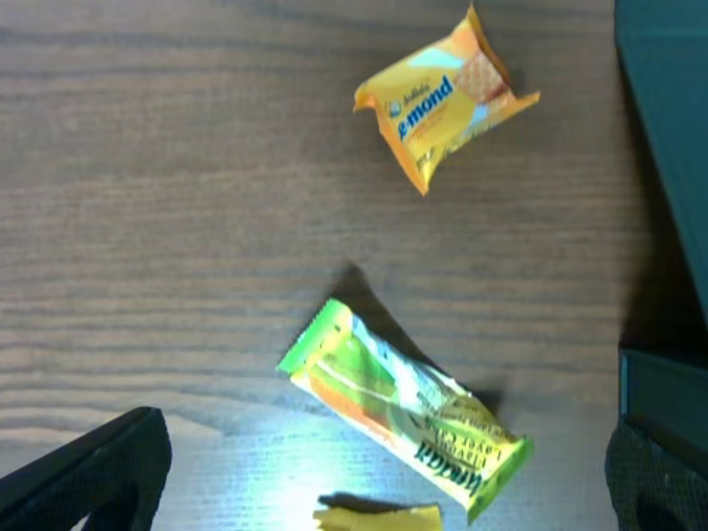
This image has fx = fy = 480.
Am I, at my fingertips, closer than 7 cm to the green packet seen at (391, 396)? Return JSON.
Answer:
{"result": false}
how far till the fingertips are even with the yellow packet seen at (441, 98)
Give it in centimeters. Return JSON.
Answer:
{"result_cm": 16.8}
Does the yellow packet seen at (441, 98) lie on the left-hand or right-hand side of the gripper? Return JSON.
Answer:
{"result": "right"}
